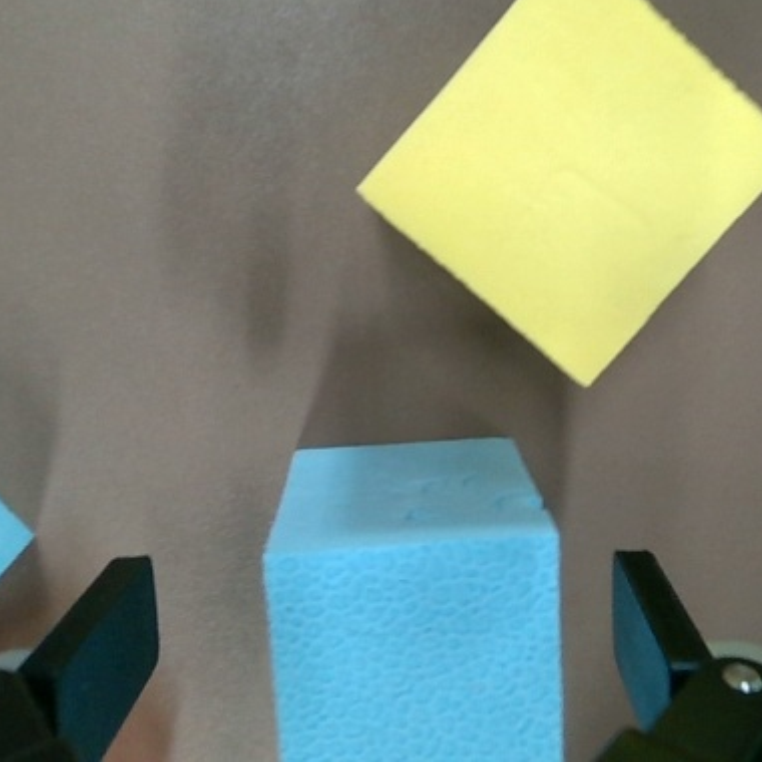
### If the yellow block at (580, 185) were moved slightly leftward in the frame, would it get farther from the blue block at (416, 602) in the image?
no

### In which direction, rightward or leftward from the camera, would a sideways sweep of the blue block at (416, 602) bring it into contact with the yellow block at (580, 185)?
rightward

